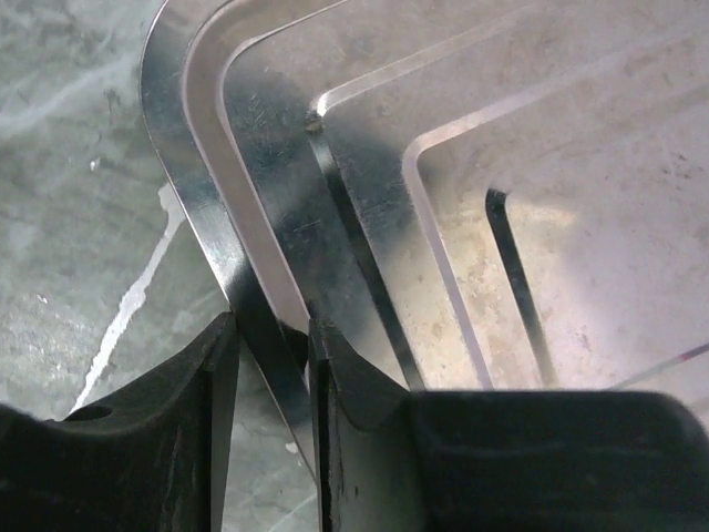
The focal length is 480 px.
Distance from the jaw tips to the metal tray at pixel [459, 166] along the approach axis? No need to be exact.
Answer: Around 4 centimetres.
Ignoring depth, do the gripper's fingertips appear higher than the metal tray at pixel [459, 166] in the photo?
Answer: No.
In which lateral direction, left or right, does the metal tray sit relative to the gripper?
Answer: Right.
